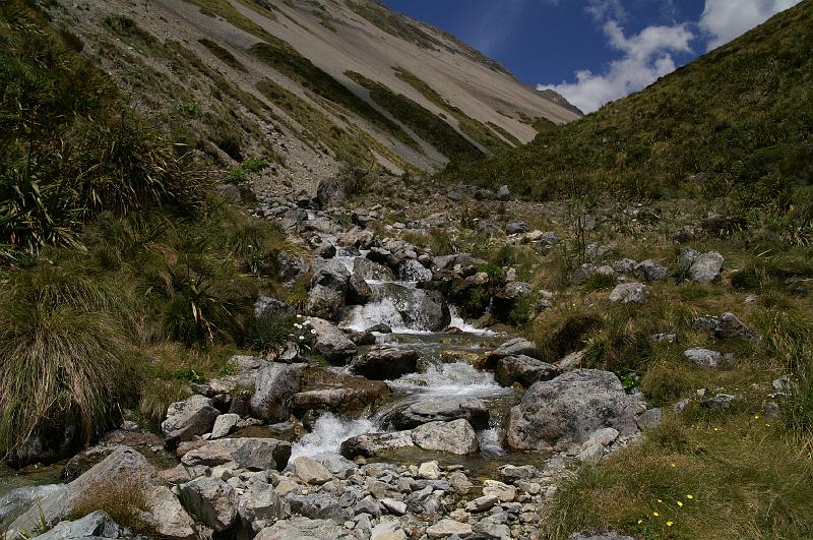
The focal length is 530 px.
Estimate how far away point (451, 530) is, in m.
4.242
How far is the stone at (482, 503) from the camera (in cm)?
464.5
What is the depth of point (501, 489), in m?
4.902
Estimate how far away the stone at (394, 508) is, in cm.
460.9
